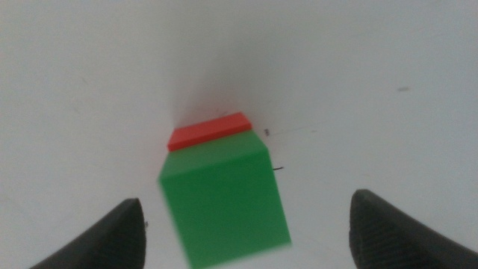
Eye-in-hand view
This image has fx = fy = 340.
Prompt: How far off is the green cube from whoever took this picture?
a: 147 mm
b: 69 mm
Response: a

